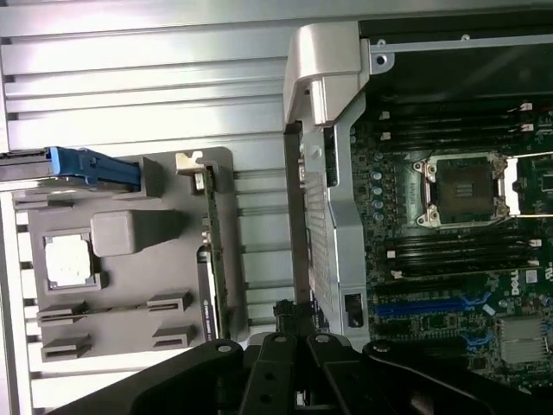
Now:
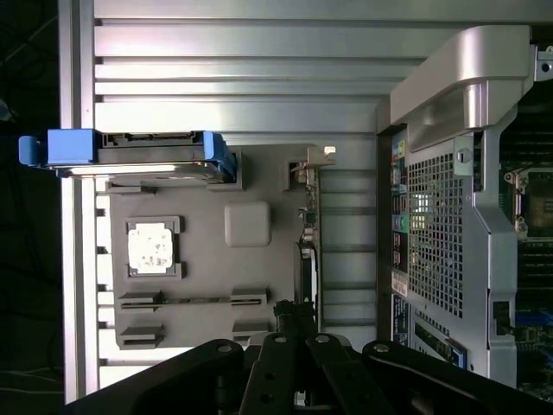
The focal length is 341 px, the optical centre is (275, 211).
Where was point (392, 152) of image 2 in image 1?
[299, 150]
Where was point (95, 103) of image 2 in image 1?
[8, 121]
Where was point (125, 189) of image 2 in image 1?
[33, 205]
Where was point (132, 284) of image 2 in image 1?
[55, 297]
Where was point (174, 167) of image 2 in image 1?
[36, 183]
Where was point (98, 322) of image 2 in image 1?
[27, 336]
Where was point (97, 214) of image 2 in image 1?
[18, 231]
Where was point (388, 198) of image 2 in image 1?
[299, 195]
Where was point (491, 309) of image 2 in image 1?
[342, 303]
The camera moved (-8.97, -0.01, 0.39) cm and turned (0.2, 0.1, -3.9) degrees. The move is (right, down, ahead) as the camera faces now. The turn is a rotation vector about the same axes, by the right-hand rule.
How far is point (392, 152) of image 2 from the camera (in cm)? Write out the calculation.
Match in image 1: (299, 150)
Lens distortion: small
With the camera's turn undone = (299, 150) rotated by (-0.2, -0.1, 3.9) degrees = (302, 153)
Parallax in x = 302 − 392 = -90 px
Pixels from centre = 302 − 275 = 27 px
Depth = (focal length × move right − pixels from centre × move ahead) ÷ parallax = (341 × (-8.97) − 27 × 0.39) ÷ (-90) = (-3058.77 − 10.53) ÷ (-90) = -3069.3 ÷ (-90) = 34.1 cm
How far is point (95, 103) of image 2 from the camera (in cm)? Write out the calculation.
Match in image 1: (8, 121)
Lens distortion: small
With the camera's turn undone = (8, 121) rotated by (-0.2, -0.1, 3.9) degrees = (14, 104)
Parallax in x = 14 − 95 = -81 px
Pixels from centre = 14 − 275 = -261 px
Depth = (focal length × move right − pixels from centre × move ahead) ÷ parallax = (341 × (-8.97) − (-261) × 0.39) ÷ (-81) = (-3058.77 − (-101.79)) ÷ (-81) = -2956.98 ÷ (-81) = 36.5 cm
